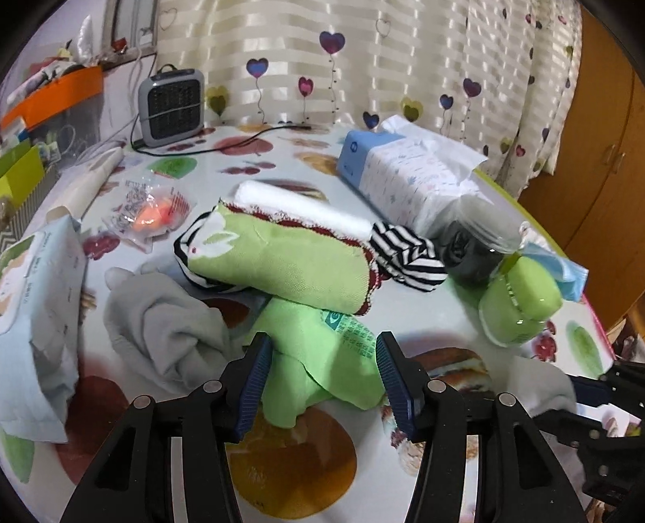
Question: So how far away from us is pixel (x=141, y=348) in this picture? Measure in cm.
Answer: I'd estimate 8.2 cm.

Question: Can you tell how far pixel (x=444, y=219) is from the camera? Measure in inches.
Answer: About 8.1 in.

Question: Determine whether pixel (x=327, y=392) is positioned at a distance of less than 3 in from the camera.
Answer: no

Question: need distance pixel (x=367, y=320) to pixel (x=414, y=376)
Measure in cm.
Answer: 8.1 cm

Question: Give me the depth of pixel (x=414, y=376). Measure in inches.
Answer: It's about 3.1 in away.

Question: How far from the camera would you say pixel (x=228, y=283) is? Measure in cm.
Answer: About 14.7 cm from the camera.

